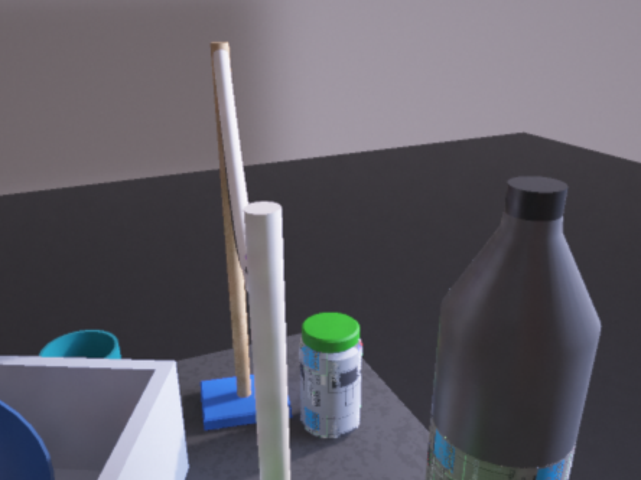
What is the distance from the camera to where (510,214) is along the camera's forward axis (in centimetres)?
32.2

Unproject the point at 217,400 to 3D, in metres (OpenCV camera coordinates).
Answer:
(-0.111, 0.172, 0.617)

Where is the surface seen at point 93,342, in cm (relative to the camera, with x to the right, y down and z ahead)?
(-25.0, 11.3, 63.0)

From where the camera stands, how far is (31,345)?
2469 mm

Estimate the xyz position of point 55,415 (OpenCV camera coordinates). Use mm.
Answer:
(-239, 159, 514)

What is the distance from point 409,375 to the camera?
2.272m

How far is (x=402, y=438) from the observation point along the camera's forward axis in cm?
58.5

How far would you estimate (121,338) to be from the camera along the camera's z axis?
2525 millimetres

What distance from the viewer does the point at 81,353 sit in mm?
632

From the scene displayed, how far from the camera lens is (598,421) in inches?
79.80

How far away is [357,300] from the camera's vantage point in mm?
2848

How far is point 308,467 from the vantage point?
54.7cm

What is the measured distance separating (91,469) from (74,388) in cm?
9.2
